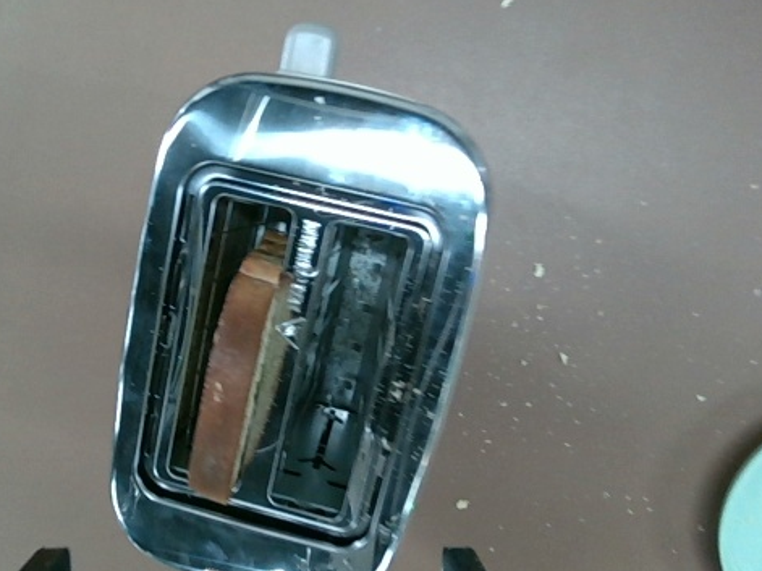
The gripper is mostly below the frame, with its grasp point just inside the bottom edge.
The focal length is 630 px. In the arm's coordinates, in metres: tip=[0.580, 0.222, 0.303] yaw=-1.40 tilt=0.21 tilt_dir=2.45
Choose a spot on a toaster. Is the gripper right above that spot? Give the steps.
Toaster: at (301, 359)
Where the gripper would land: (328, 377)
Gap right in the image ≈ -0.011 m
Gap up in the image ≈ 0.014 m
Image right, in the arm's axes = (cos(yaw), sin(yaw)) = (cos(-1.40), sin(-1.40)) = (0.170, -0.985)
Image up, in the arm's axes = (-sin(yaw), cos(yaw)) = (0.985, 0.170)
Move = gap right * image right + gap up * image up = -0.011 * (0.170, -0.985) + 0.014 * (0.985, 0.170) = (0.012, 0.013) m
New position = tip + move = (0.580, 0.222) + (0.012, 0.013) = (0.592, 0.235) m
Length of the move = sqrt(0.012^2 + 0.013^2) = 0.018 m
Lined up (within 0.02 m)? 0.018 < 0.02, so yes
